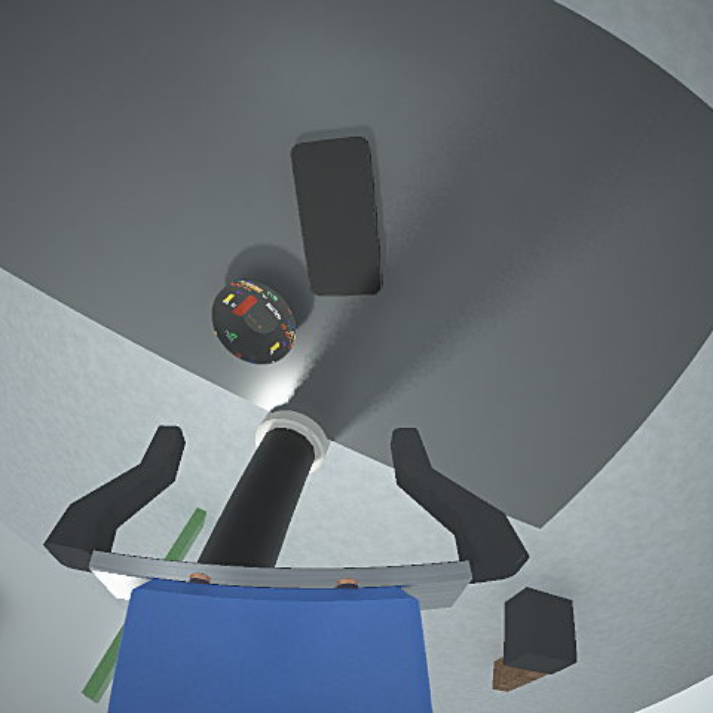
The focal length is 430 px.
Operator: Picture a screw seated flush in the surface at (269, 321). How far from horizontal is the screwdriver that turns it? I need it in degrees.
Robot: about 88 deg
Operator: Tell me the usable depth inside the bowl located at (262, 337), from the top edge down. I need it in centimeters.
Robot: about 2.3 cm
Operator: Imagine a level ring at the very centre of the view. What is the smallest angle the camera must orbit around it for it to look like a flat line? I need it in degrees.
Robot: about 59 deg
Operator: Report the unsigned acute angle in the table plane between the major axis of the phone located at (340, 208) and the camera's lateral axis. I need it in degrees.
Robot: about 85 deg
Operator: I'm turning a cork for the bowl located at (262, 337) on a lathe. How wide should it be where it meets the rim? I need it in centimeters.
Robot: about 9.3 cm
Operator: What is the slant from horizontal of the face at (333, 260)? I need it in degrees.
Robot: about 0 deg
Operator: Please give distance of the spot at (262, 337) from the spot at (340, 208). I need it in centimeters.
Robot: about 16.8 cm
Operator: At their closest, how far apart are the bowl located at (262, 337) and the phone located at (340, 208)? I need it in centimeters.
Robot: about 2.7 cm
